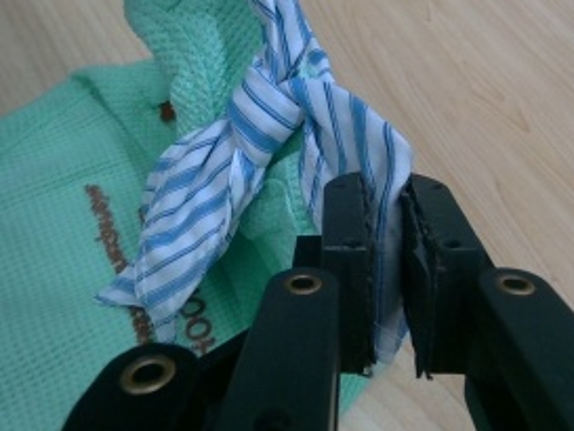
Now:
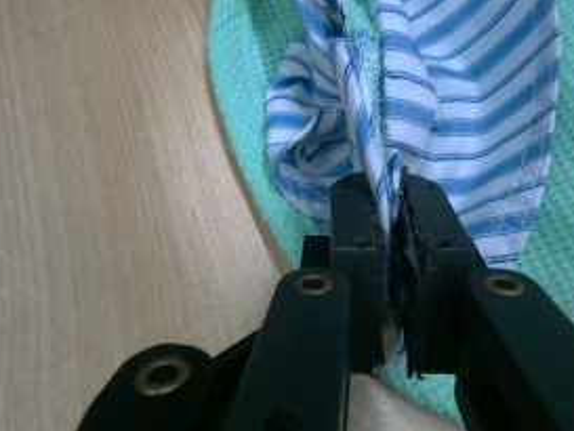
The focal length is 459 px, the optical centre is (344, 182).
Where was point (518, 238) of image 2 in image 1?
hidden
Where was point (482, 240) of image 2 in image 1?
hidden
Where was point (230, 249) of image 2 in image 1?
out of view
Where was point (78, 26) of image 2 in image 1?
out of view
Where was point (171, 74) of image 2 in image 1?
out of view
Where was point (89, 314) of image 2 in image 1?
out of view
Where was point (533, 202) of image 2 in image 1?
hidden
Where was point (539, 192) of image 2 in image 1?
hidden
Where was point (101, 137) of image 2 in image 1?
out of view
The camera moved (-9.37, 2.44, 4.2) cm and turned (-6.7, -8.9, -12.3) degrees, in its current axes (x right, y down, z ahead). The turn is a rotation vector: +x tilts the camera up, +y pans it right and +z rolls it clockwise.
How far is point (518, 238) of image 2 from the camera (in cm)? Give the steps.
Match in image 1: hidden, so can't triangulate
Depth ≈ 10.5 cm
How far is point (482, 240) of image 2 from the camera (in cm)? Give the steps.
Match in image 1: hidden, so can't triangulate
Depth ≈ 10.7 cm
